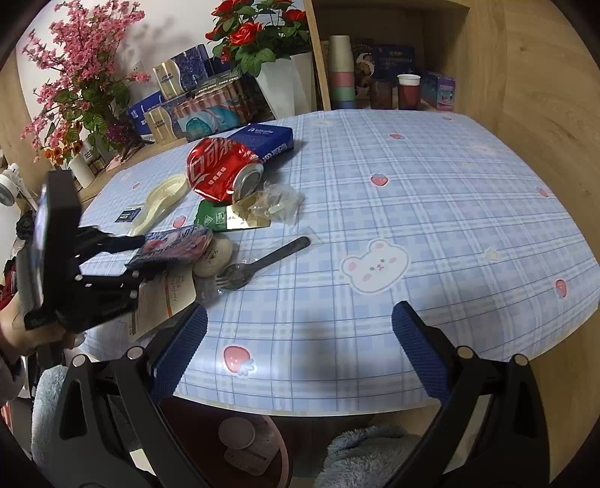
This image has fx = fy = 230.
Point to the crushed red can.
(221, 169)
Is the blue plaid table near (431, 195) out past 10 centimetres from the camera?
yes
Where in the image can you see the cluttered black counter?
no cluttered black counter in view
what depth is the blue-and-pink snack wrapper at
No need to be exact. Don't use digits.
twenty-four centimetres
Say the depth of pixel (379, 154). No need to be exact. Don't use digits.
thirty-four centimetres
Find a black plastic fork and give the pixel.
(263, 263)
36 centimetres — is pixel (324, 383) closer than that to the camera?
yes
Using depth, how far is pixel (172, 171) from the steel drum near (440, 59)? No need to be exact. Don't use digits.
not in this picture
